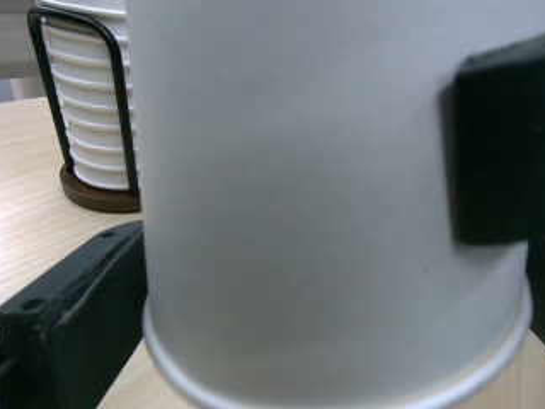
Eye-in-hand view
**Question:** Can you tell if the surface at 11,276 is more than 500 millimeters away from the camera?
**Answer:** No.

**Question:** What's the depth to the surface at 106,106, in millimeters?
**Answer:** 244 millimeters.

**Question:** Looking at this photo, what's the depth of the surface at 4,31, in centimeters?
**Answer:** 145 centimeters.

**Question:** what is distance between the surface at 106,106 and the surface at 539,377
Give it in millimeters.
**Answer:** 298 millimeters.

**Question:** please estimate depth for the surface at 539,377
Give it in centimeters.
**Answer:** 18 centimeters.

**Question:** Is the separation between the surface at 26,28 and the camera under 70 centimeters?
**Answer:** No.

